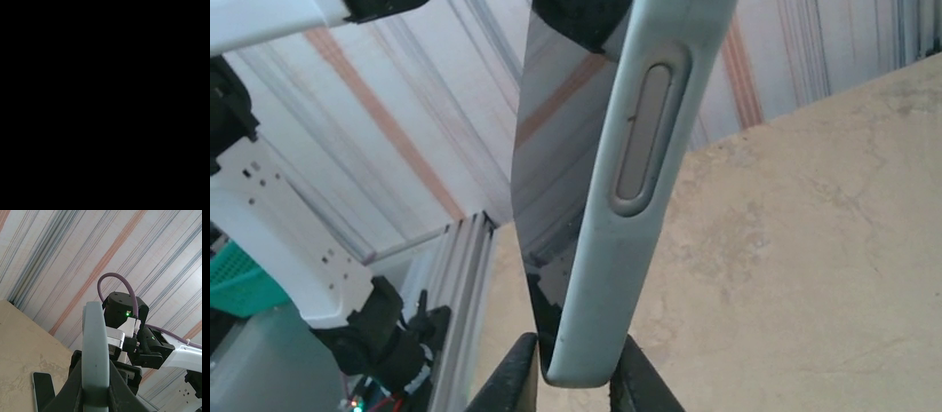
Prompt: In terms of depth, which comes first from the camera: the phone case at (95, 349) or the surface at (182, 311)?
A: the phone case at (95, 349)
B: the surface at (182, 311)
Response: A

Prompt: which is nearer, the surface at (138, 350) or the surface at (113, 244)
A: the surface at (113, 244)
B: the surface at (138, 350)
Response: B

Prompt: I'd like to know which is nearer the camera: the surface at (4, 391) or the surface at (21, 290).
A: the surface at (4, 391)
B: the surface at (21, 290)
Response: A

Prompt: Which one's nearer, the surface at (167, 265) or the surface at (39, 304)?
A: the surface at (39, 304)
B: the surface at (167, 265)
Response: B

